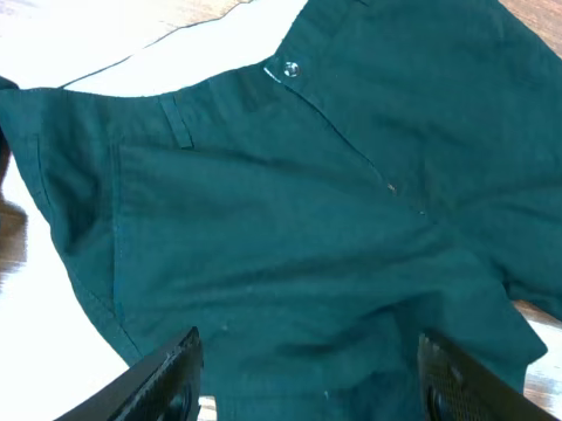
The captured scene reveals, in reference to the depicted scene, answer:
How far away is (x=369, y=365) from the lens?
311 mm

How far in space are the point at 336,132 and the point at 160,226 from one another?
171 mm

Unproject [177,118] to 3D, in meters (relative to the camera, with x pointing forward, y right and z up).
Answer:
(0.324, -0.085, 0.076)

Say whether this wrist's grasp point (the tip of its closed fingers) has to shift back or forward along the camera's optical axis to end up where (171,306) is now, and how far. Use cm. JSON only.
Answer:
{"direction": "forward", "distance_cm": 20.4}

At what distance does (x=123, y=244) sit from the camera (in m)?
0.301

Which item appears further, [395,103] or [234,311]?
[395,103]

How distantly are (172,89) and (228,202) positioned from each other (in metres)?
0.107

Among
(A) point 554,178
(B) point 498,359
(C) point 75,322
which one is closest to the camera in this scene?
(C) point 75,322

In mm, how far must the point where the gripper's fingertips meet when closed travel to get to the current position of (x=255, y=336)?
220

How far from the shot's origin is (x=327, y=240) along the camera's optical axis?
322 millimetres

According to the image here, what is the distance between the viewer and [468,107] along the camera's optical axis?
365mm

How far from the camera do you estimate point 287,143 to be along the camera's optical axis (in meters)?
0.336

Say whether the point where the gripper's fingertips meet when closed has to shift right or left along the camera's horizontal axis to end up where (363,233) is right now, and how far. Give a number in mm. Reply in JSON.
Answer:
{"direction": "right", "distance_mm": 65}

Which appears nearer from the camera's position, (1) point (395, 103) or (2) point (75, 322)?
(2) point (75, 322)

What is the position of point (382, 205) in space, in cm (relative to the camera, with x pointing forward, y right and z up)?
(33.4, 9.1, 0.5)

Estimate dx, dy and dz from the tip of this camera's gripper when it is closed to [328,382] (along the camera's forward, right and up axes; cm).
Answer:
(20.9, 3.1, -10.6)

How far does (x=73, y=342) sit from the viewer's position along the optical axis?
289 millimetres

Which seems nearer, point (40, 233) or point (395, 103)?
point (40, 233)

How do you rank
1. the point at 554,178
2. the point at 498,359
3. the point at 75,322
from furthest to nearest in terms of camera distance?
the point at 554,178 > the point at 498,359 > the point at 75,322

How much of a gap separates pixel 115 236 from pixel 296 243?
0.141 m

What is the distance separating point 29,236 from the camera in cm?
29.4

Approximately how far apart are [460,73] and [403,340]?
0.268m

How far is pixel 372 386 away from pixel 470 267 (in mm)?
139

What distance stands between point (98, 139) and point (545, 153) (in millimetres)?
422

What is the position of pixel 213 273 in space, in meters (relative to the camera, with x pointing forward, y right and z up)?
(0.307, -0.053, -0.050)

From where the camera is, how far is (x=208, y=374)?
294 mm

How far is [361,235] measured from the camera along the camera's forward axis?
32.7 centimetres
